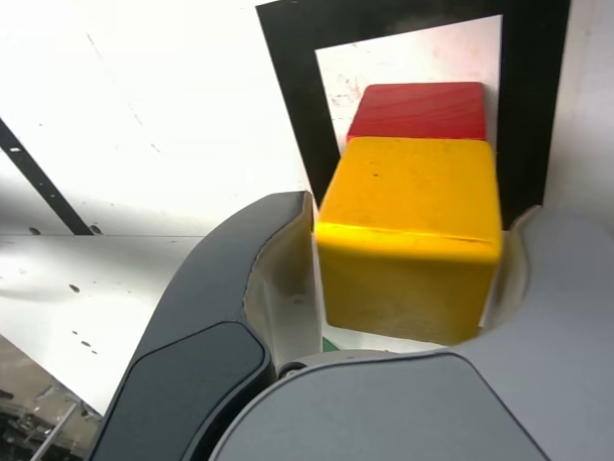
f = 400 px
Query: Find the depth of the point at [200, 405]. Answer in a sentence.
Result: Its depth is about 6.2 cm.
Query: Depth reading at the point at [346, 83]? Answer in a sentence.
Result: It's 14.8 cm away.
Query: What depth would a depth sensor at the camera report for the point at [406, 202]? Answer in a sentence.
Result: I'd estimate 9.1 cm.
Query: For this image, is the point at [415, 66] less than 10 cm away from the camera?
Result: no
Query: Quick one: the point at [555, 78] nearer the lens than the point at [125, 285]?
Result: yes
